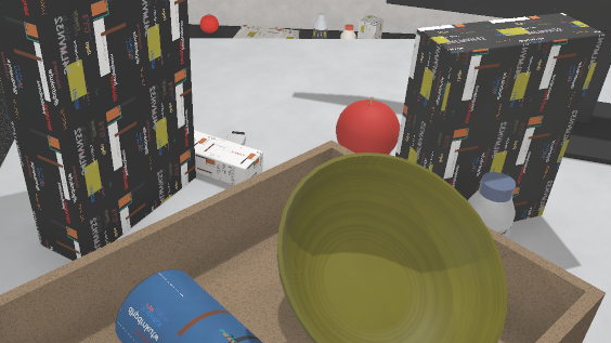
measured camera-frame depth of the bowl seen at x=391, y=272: 52 centimeters
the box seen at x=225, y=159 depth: 71 centimeters
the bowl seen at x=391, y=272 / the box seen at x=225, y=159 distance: 27 centimeters
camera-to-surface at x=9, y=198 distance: 67 centimeters
